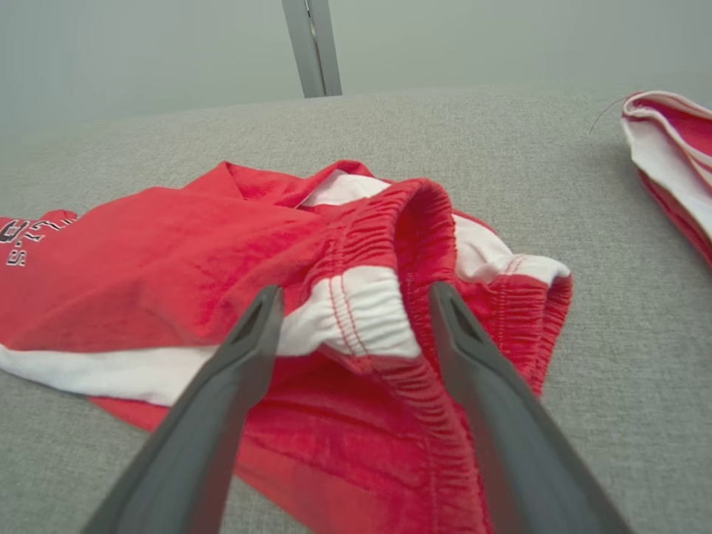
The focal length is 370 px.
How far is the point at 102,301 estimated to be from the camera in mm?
143

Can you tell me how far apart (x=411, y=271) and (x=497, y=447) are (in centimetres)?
7.1

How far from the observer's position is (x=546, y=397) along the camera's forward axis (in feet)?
0.453

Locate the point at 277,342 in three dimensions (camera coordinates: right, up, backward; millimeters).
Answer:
(-20, -20, -94)

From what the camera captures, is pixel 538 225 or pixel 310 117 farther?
pixel 310 117

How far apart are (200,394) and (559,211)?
0.199m

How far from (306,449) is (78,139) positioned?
445 millimetres

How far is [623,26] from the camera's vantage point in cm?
54.7

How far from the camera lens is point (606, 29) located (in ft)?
1.813

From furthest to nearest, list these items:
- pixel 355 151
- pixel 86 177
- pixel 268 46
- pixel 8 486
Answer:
pixel 268 46 > pixel 86 177 > pixel 355 151 > pixel 8 486

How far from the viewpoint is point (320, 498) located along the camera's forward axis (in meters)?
0.119

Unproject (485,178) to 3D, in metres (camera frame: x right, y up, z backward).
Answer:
(0.080, 0.055, -0.228)

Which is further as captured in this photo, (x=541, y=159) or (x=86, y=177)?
(x=86, y=177)

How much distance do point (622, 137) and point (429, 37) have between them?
461mm

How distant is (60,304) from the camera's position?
0.158 metres

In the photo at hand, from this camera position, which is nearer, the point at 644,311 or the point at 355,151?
the point at 644,311

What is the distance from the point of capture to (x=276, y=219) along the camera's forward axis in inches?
6.21

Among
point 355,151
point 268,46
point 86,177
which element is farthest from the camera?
point 268,46

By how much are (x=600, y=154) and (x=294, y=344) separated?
0.234m

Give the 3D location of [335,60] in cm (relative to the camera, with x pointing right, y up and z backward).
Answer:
(-3.6, 36.9, -64.9)

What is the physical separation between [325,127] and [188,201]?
0.171 meters

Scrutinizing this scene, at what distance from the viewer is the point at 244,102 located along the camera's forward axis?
2.339 feet

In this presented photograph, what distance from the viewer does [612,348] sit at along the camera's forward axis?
147 millimetres
